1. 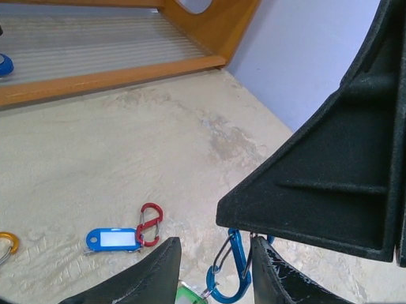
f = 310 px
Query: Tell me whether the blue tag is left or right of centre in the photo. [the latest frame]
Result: left
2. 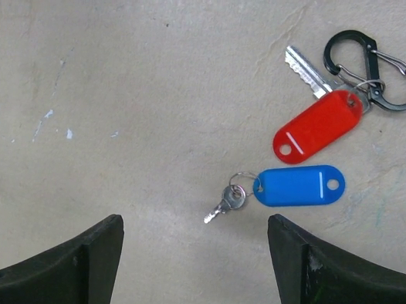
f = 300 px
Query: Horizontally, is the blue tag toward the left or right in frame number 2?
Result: right
